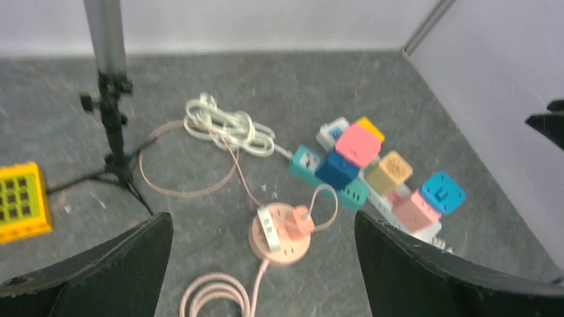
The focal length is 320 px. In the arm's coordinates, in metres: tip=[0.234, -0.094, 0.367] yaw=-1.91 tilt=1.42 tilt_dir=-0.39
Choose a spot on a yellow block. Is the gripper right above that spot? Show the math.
Yellow block: at (17, 218)
Going straight down, the gripper lands at: (196, 315)
Error right in the picture ≈ -0.248 m
Error up in the picture ≈ 0.110 m
Picture right, in the arm's axes = (cos(yaw), sin(yaw)) = (cos(-1.91), sin(-1.91)) = (-0.333, -0.943)
Picture up, in the arm's axes = (-sin(yaw), cos(yaw)) = (0.943, -0.333)
Move = error right * picture right + error up * picture up = -0.248 * (-0.333, -0.943) + 0.110 * (0.943, -0.333) = (0.186, 0.197) m
New position = tip + move = (0.234, -0.094) + (0.186, 0.197) = (0.420, 0.103) m
Distance to move = sqrt(0.186^2 + 0.197^2) = 0.271 m
Lined up (within 0.02 m)? 0.271 >= 0.02, so no
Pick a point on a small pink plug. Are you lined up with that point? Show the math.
Small pink plug: at (301, 219)
Going straight down, the gripper lands at: (196, 315)
Error right in the picture ≈ 0.141 m
Error up in the picture ≈ 0.132 m
Picture right, in the arm's axes = (cos(yaw), sin(yaw)) = (cos(-1.91), sin(-1.91)) = (-0.333, -0.943)
Picture up, in the arm's axes = (-sin(yaw), cos(yaw)) = (0.943, -0.333)
Move = error right * picture right + error up * picture up = 0.141 * (-0.333, -0.943) + 0.132 * (0.943, -0.333) = (0.078, -0.177) m
New position = tip + move = (0.234, -0.094) + (0.078, -0.177) = (0.312, -0.271) m
Distance to move = sqrt(0.078^2 + (-0.177)^2) = 0.193 m
Lined up (within 0.02 m)? 0.193 >= 0.02, so no
